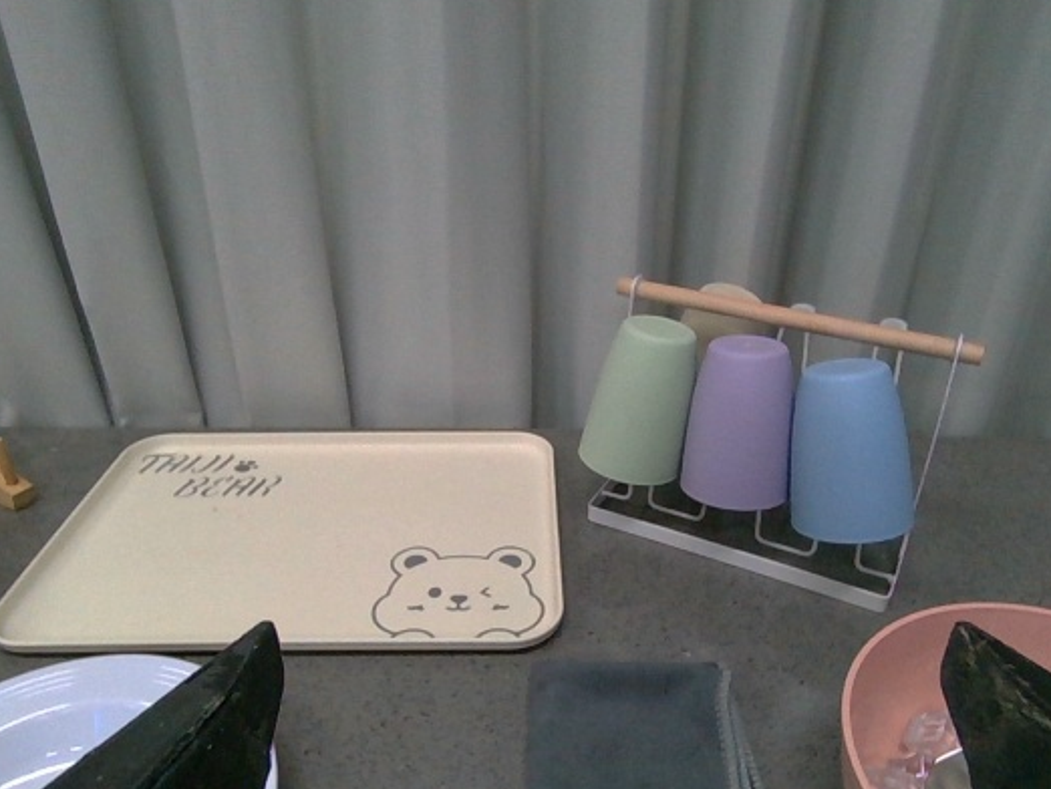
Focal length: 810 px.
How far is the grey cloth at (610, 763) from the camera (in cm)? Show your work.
True size ≈ 12.4 cm
Edges: (526, 762), (755, 767)
Apparent size = √((755 − 526)² + (767 − 762)²) = 229 px
Distance = focal length × true size / apparent size = 810 × 12.4 / 229 = 43.9 cm
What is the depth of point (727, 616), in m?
0.55
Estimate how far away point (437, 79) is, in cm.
60.6
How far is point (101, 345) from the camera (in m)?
0.72
